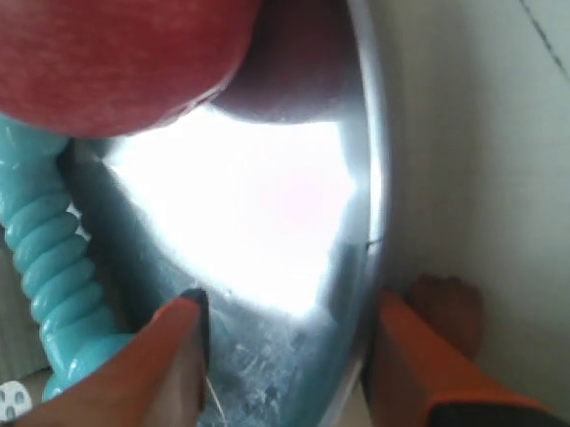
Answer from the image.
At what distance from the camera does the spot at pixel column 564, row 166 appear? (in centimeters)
9.1 cm
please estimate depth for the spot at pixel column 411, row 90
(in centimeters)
10.6 cm
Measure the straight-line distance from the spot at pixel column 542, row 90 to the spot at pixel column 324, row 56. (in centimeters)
4.7 cm
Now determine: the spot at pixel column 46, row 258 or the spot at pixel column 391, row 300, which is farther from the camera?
the spot at pixel column 46, row 258
